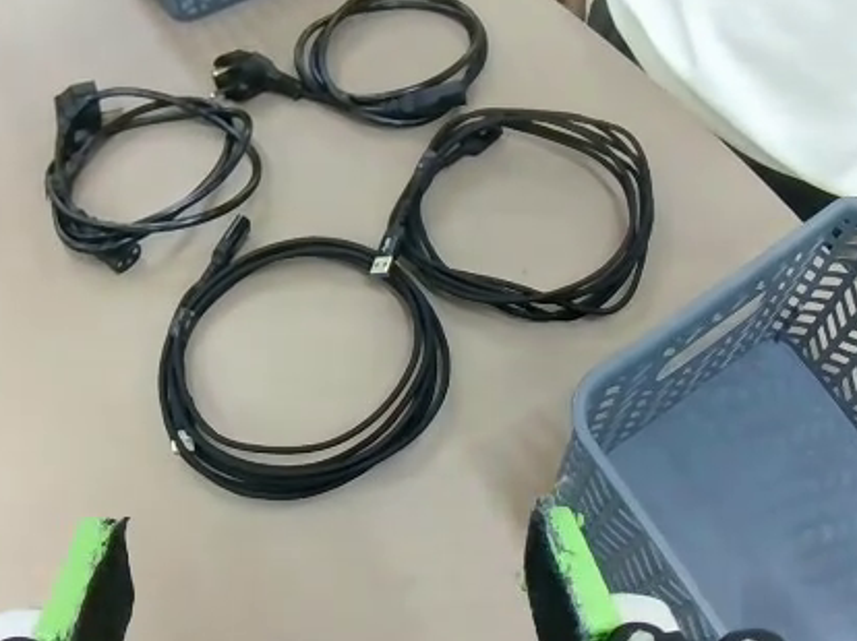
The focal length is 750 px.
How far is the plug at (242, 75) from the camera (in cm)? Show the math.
True size ≈ 5.5 cm
Endpoints: (212, 78), (284, 73)
Size in the image = √((284 − 212)² + (78 − 73)²) = 72 px
Distance = focal length × true size / size in the image = 750 × 5.5 / 72 = 57.3 cm
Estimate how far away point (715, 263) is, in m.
0.452
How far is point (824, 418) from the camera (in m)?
0.386
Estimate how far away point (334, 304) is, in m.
0.459
